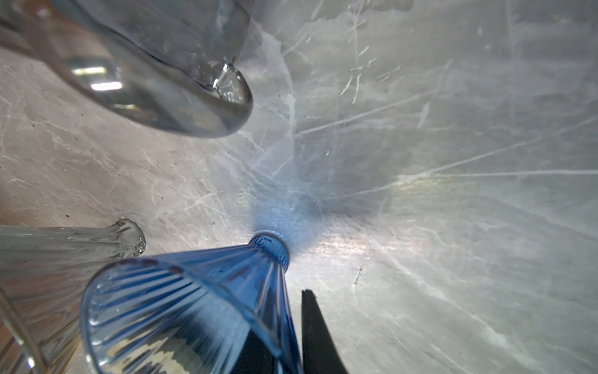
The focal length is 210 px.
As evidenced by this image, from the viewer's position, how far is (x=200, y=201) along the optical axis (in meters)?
0.149

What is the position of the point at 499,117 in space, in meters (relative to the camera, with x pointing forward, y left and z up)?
(0.095, -0.094, 0.027)

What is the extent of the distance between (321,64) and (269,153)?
0.053 metres

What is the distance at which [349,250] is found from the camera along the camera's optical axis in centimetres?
13.0

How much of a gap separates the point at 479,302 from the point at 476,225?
4.5 cm

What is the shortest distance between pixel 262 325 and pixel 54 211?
24.8 cm

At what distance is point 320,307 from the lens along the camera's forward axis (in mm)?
147

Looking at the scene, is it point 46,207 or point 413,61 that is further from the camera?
point 46,207

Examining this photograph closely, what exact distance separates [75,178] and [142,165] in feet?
0.248

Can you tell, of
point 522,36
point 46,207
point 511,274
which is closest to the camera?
point 522,36

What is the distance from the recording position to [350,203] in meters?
0.122

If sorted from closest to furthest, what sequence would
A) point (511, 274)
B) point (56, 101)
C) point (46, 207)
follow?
point (511, 274)
point (56, 101)
point (46, 207)

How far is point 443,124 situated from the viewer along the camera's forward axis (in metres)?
0.101

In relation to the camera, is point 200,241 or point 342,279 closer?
point 342,279

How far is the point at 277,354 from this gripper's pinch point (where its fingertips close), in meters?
0.034

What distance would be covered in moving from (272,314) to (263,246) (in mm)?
66

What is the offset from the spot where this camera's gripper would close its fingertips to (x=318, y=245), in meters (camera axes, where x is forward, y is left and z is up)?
(0.041, -0.018, 0.012)

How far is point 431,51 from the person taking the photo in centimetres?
9.5

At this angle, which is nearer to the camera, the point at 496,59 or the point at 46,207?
the point at 496,59

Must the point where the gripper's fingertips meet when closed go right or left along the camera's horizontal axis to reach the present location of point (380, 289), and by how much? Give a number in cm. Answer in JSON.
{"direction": "right", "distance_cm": 5.7}

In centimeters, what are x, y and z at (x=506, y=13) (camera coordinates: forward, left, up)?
(8.6, -8.8, 6.4)

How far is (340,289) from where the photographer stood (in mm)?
139

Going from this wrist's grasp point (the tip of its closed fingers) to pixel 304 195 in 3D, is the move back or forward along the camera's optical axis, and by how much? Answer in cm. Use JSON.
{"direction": "forward", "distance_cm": 3.4}

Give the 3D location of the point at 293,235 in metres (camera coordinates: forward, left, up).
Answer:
(0.137, -0.001, -0.033)

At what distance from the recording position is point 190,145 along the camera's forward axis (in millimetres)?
139

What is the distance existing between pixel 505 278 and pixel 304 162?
12.3 cm

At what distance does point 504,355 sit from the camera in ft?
0.404
